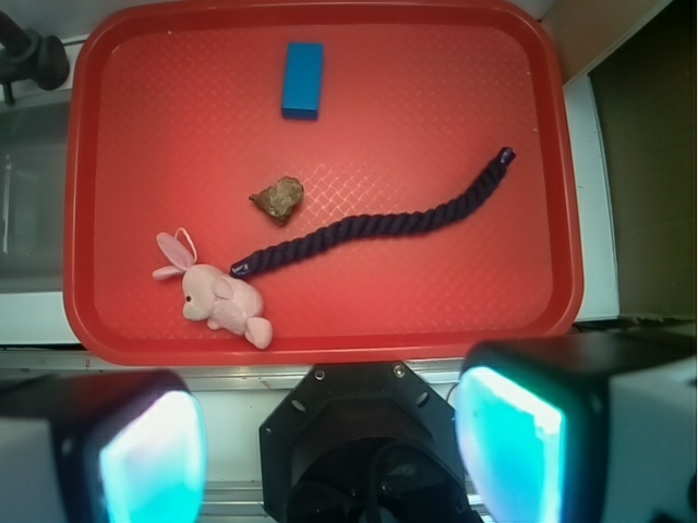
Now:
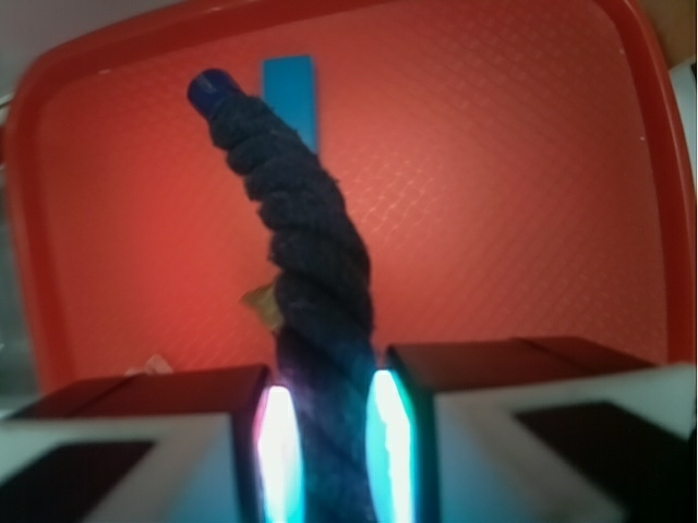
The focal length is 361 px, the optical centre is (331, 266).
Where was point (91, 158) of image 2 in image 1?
[145, 90]
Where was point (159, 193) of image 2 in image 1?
[196, 122]
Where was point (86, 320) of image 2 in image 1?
[116, 211]
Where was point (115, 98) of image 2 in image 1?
[173, 52]
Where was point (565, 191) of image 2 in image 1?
[480, 157]
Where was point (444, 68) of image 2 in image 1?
[408, 69]
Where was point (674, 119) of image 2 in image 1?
[557, 117]
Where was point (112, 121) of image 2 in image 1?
[168, 67]
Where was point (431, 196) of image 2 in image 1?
[391, 149]
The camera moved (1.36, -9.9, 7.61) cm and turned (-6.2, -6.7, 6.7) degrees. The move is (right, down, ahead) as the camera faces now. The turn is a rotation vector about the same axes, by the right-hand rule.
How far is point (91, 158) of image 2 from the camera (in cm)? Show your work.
In image 1: (145, 90)
Lens distortion: too large to triangulate
Depth by eye ≈ 23.3 cm
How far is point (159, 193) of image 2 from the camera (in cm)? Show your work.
In image 1: (196, 122)
Lens distortion: small
With the camera's turn undone = (196, 122) rotated by (6.2, 6.7, -6.7) degrees = (219, 96)
Disparity in y = 96 − 193 = -97 px
Pixels from centre = 96 − 266 = -170 px
Depth = (focal length × move down − pixels from centre × move ahead) ÷ disparity = (361 × (-9.9) − (-170) × 7.61) ÷ (-97) = (-3573.9 − (-1293.7)) ÷ (-97) = -2280.2 ÷ (-97) = 23.5 cm
